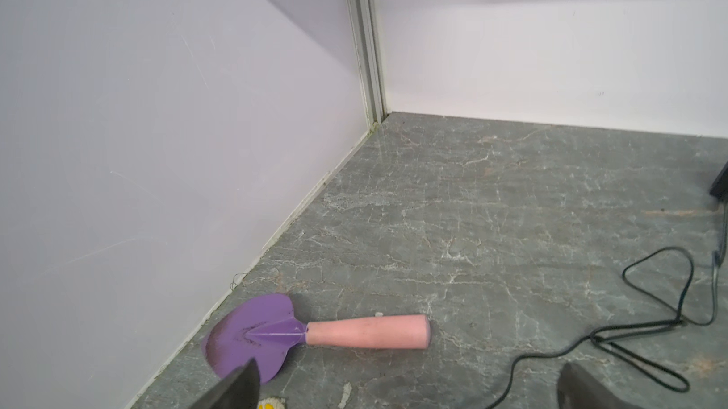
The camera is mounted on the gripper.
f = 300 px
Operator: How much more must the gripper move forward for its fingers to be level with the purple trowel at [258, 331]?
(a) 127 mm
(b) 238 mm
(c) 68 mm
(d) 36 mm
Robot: (a) 127 mm
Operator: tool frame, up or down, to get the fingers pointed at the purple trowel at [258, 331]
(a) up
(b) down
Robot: (b) down
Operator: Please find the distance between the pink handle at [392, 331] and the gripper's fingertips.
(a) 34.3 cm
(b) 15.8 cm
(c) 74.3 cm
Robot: (b) 15.8 cm
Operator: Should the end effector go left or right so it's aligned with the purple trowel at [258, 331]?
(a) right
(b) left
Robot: (b) left
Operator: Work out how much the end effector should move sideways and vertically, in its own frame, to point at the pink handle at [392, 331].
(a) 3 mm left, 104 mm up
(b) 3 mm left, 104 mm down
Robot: (b) 3 mm left, 104 mm down
